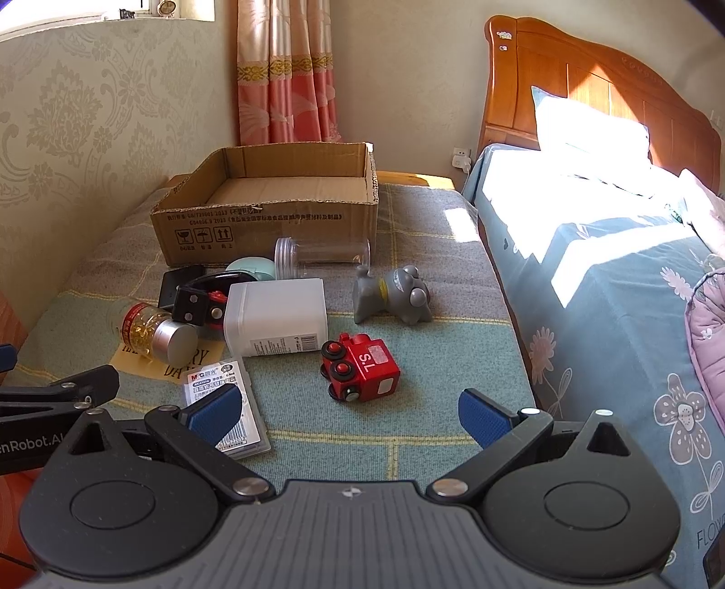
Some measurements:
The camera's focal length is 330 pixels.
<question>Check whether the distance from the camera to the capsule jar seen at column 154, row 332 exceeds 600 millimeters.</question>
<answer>no</answer>
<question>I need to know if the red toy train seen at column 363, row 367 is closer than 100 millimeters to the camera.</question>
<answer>no</answer>
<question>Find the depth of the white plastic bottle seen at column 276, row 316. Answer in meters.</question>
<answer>From the lens, the white plastic bottle seen at column 276, row 316 is about 0.260 meters away.</answer>
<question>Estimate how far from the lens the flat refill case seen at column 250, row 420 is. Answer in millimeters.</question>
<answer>The flat refill case seen at column 250, row 420 has a depth from the camera of 226 millimeters.</answer>
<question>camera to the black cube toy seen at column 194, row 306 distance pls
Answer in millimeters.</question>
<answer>The camera sees the black cube toy seen at column 194, row 306 at a depth of 260 millimeters.</answer>
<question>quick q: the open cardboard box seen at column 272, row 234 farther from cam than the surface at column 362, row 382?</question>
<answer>yes</answer>
